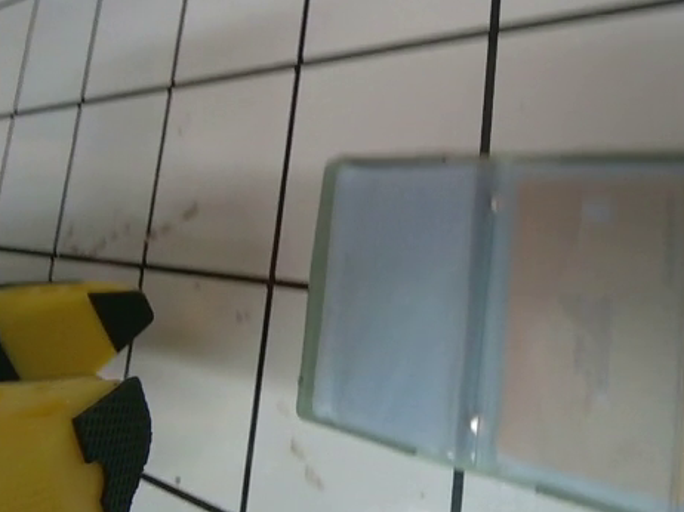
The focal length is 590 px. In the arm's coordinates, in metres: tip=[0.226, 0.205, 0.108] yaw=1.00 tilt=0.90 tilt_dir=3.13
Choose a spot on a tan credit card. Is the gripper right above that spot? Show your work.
Tan credit card: at (594, 327)
Going straight down, the gripper lands at: (605, 378)
Error right in the image ≈ -0.002 m
Error up in the image ≈ 0.014 m
Image right, in the arm's axes = (cos(yaw), sin(yaw)) = (cos(1.00), sin(1.00)) = (0.540, 0.841)
Image up, in the arm's axes = (-sin(yaw), cos(yaw)) = (-0.841, 0.540)
Move = error right * image right + error up * image up = -0.002 * (0.540, 0.841) + 0.014 * (-0.841, 0.540) = (-0.013, 0.006) m
New position = tip + move = (0.226, 0.205) + (-0.013, 0.006) = (0.213, 0.211) m
Length of the move = sqrt((-0.013)^2 + 0.006^2) = 0.014 m
Lined up (within 0.02 m)? 0.014 < 0.02, so yes
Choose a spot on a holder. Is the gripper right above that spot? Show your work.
Holder: at (535, 321)
Going straight down, the gripper lands at: (605, 378)
Error right in the image ≈ -0.020 m
Error up in the image ≈ 0.017 m
Image right, in the arm's axes = (cos(yaw), sin(yaw)) = (cos(1.00), sin(1.00)) = (0.540, 0.841)
Image up, in the arm's axes = (-sin(yaw), cos(yaw)) = (-0.841, 0.540)
Move = error right * image right + error up * image up = -0.020 * (0.540, 0.841) + 0.017 * (-0.841, 0.540) = (-0.025, -0.008) m
New position = tip + move = (0.226, 0.205) + (-0.025, -0.008) = (0.201, 0.197) m
Length of the move = sqrt((-0.025)^2 + (-0.008)^2) = 0.026 m
Lined up (within 0.02 m)? 0.026 >= 0.02, so no
